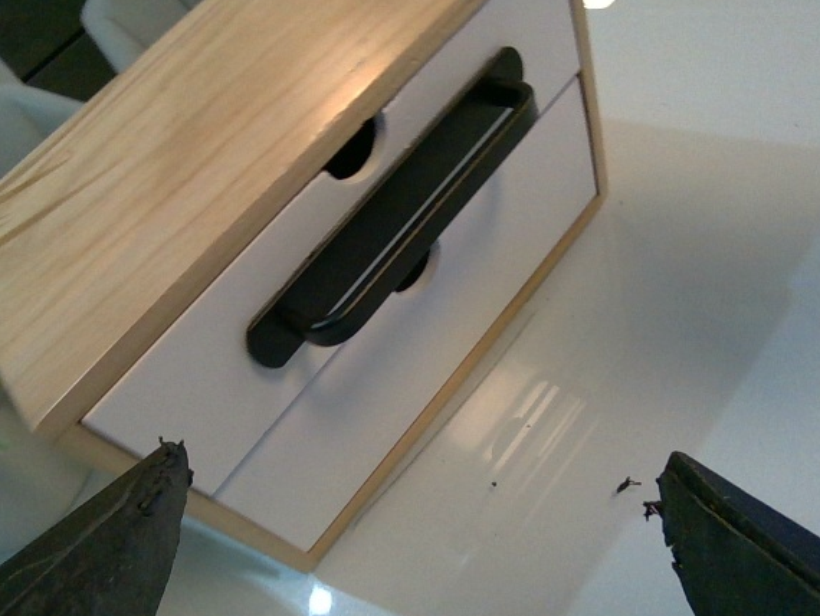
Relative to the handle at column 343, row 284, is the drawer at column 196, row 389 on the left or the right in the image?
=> left
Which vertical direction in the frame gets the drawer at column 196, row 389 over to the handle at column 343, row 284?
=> up
